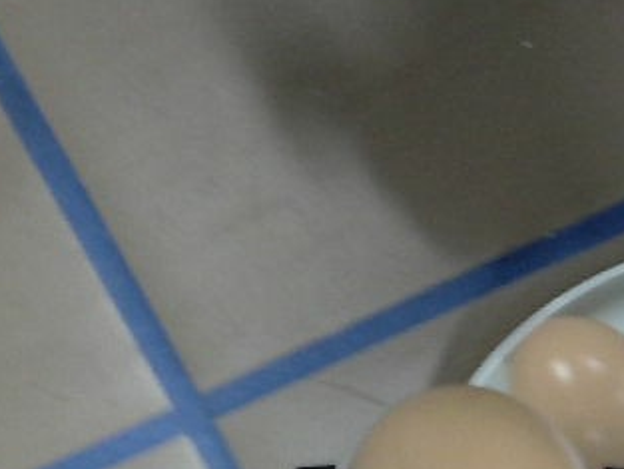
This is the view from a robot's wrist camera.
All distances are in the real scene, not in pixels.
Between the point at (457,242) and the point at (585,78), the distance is 0.060 metres.
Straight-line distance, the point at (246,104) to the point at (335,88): 0.026 metres.
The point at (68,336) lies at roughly 0.289 metres from the camera.
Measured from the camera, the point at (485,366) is 0.264 metres away.
